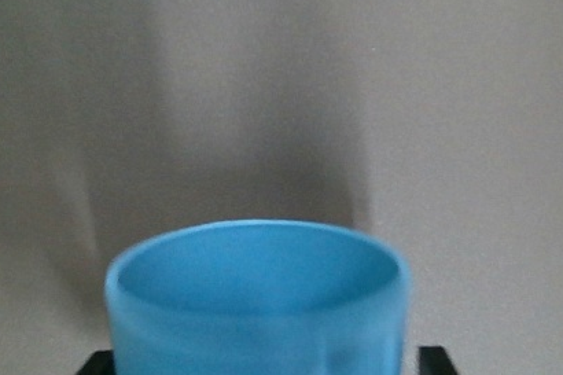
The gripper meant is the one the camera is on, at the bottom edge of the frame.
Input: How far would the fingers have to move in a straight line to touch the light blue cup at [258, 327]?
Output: 6.1 cm
